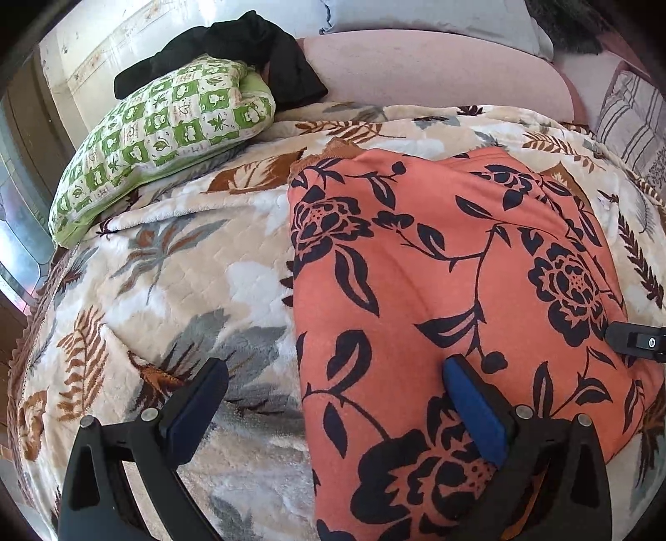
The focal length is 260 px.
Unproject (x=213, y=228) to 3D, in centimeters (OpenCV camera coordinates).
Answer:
(-12.6, -6.1, 24.6)

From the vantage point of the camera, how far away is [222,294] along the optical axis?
188 millimetres

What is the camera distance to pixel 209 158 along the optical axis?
35.2cm

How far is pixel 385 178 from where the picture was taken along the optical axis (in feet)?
0.560

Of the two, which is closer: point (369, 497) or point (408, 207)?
point (369, 497)

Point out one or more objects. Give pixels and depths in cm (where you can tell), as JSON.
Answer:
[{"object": "leaf-print blanket", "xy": [175, 271], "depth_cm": 21.4}, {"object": "striped cushion", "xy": [632, 121]}, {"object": "black cloth", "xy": [233, 54]}]

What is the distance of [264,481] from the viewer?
4.02 inches

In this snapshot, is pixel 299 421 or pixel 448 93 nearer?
pixel 299 421

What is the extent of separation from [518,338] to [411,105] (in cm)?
44.9

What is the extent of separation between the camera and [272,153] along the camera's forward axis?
1.108ft

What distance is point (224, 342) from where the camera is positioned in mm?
162

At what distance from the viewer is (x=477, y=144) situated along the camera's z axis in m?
0.275

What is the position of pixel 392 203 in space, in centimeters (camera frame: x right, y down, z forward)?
(4.0, -5.4, 15.9)

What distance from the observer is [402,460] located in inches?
2.65

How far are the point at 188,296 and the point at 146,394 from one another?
0.089 m

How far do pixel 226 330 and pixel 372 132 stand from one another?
13.33 inches

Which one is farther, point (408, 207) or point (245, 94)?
point (245, 94)

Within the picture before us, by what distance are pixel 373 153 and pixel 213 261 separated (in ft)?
0.541
